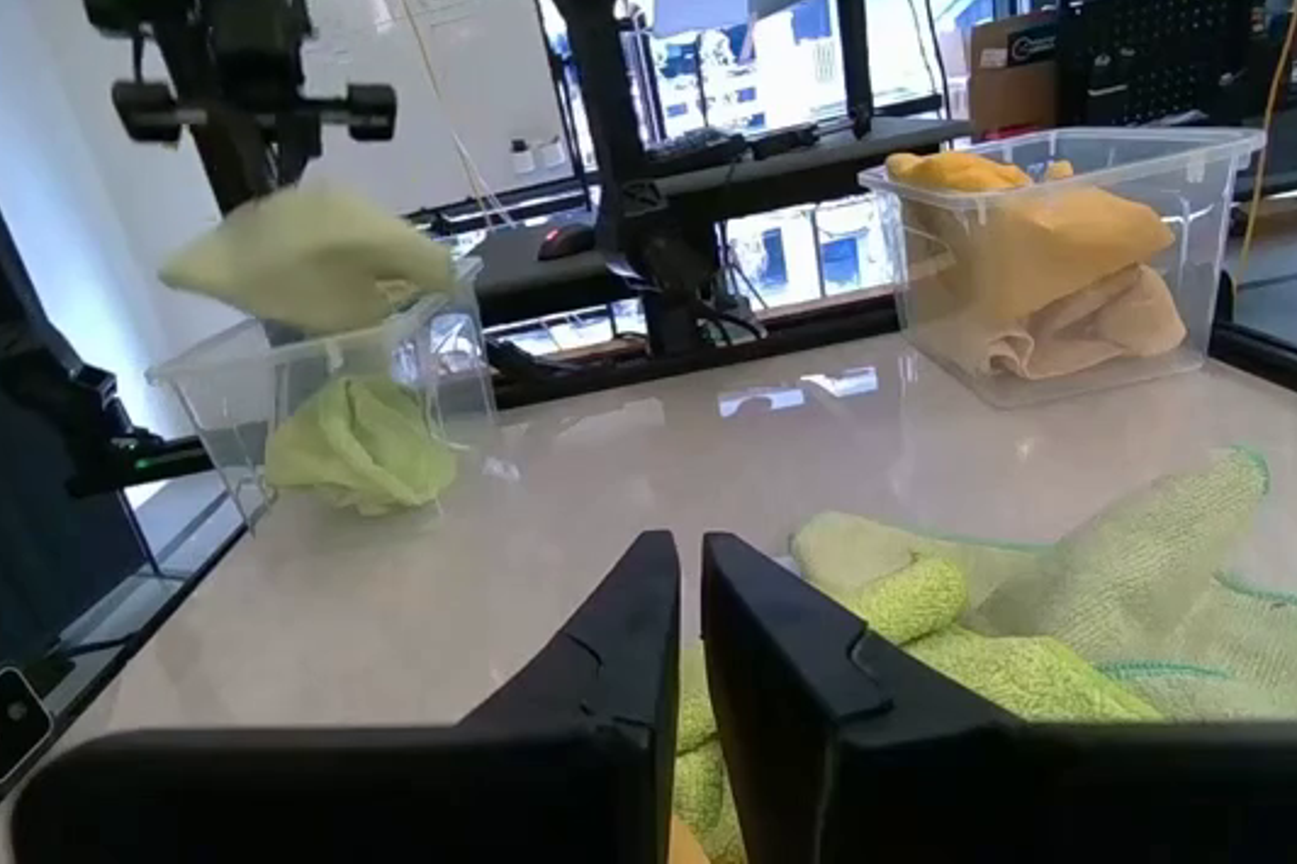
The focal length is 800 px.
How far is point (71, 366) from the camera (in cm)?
76.0
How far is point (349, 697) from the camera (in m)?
0.40
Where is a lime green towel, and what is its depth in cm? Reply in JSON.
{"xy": [363, 444], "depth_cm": 53.2}
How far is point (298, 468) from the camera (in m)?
0.54
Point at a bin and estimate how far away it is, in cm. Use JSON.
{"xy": [315, 388], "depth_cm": 52.0}
